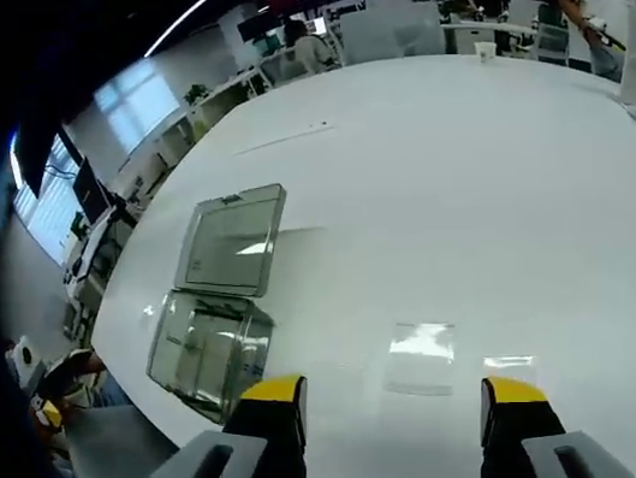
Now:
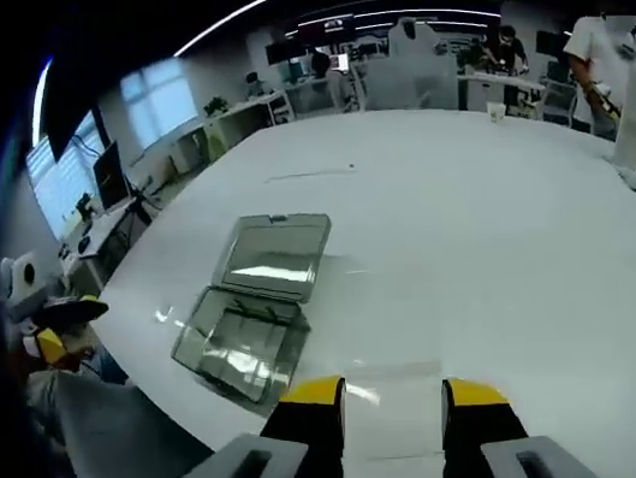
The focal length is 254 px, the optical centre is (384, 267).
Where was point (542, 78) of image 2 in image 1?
[533, 23]
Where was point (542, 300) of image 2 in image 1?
[564, 265]
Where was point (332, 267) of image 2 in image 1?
[304, 242]
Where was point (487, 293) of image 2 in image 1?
[493, 259]
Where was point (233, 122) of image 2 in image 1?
[216, 105]
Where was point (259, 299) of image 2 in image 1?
[217, 297]
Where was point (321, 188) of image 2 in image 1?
[292, 153]
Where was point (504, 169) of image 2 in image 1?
[502, 108]
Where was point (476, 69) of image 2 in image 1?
[462, 18]
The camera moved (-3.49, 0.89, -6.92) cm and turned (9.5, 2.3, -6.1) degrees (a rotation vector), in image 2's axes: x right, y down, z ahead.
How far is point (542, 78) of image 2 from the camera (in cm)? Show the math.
Same point in image 1: (533, 23)
Lens distortion: too large to triangulate
Estimated depth ≈ 215.5 cm
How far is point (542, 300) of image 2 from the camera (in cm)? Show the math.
Same point in image 1: (564, 265)
Lens distortion: too large to triangulate
Estimated depth ≈ 27.6 cm
